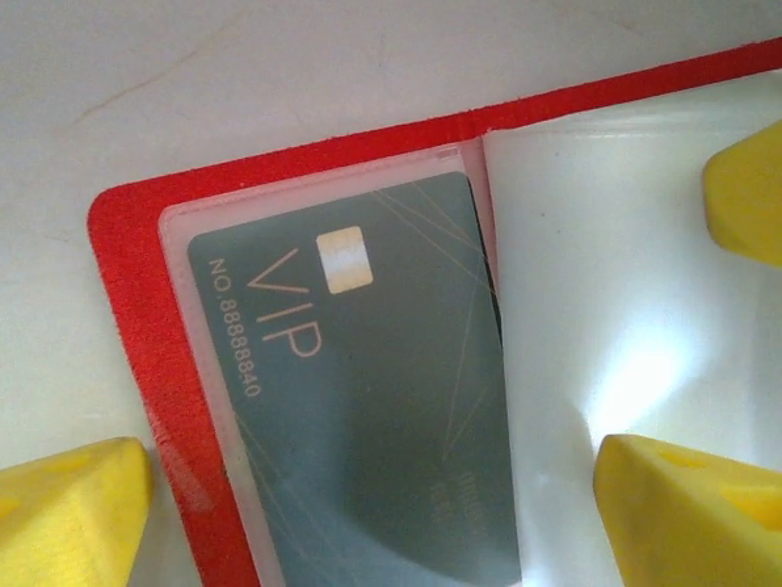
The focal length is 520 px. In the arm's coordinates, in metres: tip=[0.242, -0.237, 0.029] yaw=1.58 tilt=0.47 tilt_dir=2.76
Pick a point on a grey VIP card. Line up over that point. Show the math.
Grey VIP card: at (362, 403)
Where the gripper would land: (362, 445)
Offset right in the picture ≈ 0.000 m
Offset up in the picture ≈ 0.009 m
Picture right, in the arm's axes = (cos(yaw), sin(yaw)) = (cos(1.58), sin(1.58)) = (-0.009, 1.000)
Picture up, in the arm's axes = (-sin(yaw), cos(yaw)) = (-1.000, -0.009)
Move = offset right × picture right + offset up × picture up = 0.000 × (-0.009, 1.000) + 0.009 × (-1.000, -0.009) = (-0.009, 0.000) m
Goal = tip + move = (0.242, -0.237) + (-0.009, 0.000) = (0.233, -0.237) m
Length of the move = √((-0.009)² + 0.000²) = 0.009 m
Lined up already (within 0.02 m)? 0.009 < 0.02, so yes
